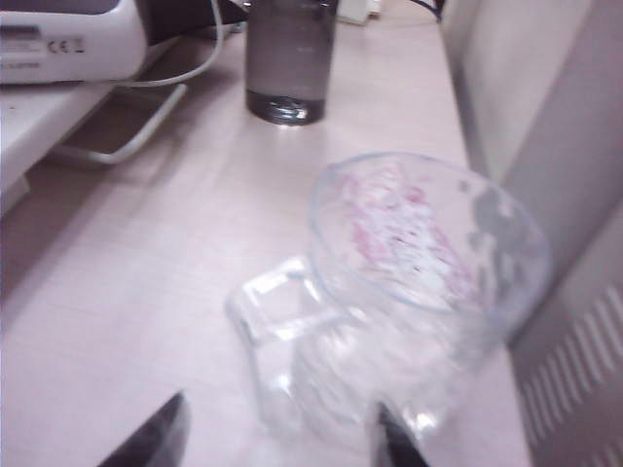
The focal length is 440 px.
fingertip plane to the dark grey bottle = 0.28 metres
